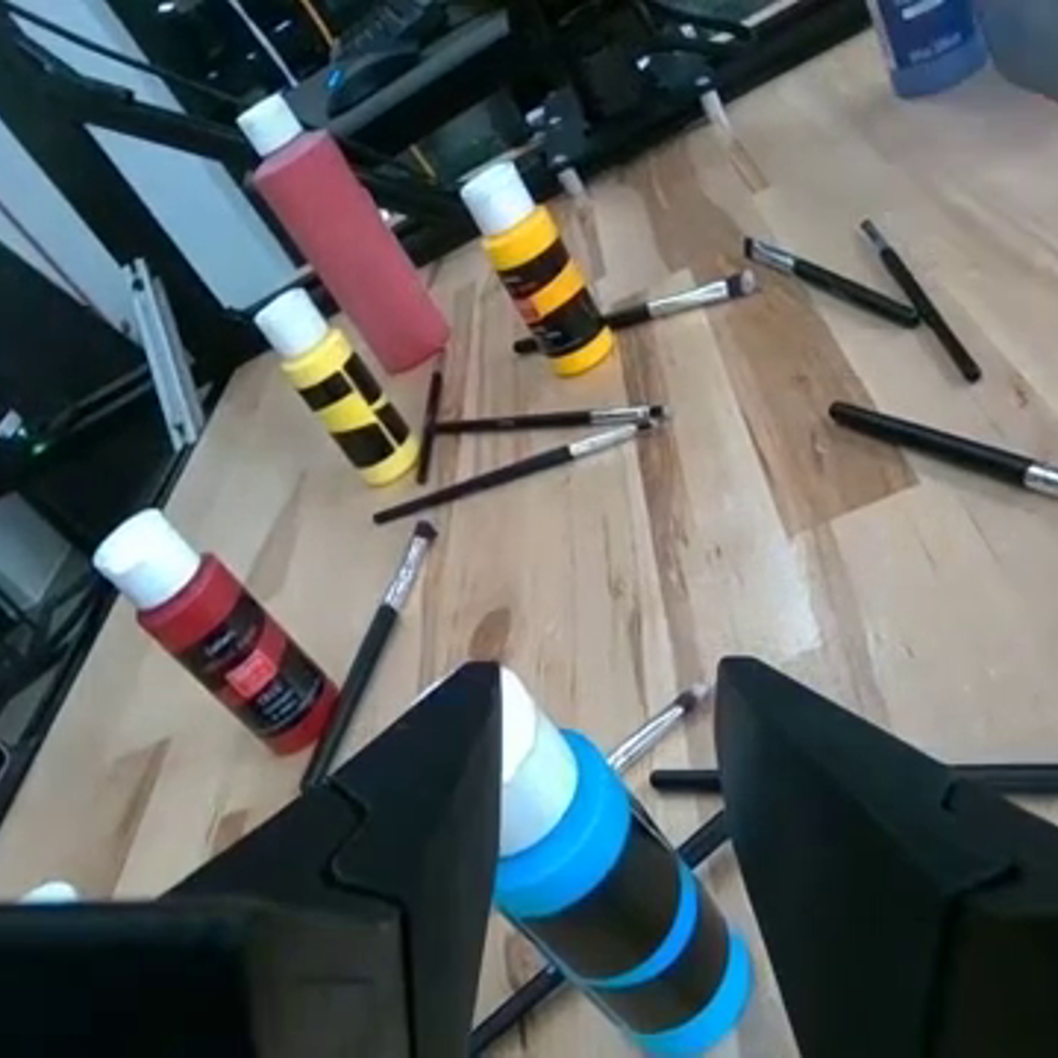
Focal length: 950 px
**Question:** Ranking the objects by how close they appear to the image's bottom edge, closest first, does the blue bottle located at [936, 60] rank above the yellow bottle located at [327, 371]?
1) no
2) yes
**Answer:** 1

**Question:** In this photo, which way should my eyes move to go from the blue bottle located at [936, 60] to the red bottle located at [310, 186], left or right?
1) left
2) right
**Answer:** 1

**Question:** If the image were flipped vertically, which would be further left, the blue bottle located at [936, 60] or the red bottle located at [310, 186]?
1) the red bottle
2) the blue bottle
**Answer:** 1

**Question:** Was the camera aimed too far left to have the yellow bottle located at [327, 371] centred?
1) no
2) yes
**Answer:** 1

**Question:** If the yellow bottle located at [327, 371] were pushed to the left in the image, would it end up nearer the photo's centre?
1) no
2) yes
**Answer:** 1

